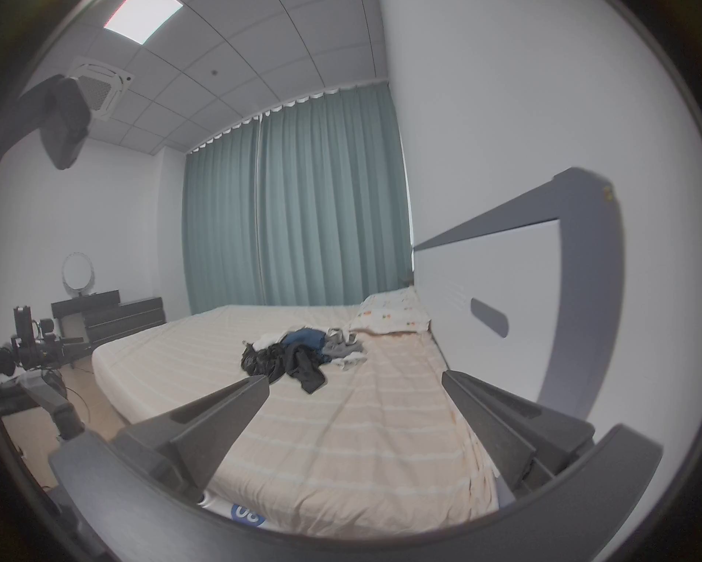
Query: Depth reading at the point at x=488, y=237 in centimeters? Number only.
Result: 29.9
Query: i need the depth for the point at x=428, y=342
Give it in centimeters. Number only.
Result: 76.0
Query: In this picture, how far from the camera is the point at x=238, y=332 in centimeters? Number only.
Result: 109.6
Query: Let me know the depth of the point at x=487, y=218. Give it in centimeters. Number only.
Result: 29.7
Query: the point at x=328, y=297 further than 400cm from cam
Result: no
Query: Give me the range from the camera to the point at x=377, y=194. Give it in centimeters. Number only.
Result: 183.1
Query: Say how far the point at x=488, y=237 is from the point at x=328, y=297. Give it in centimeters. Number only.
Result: 183.4
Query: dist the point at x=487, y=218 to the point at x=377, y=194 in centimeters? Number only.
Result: 171.5
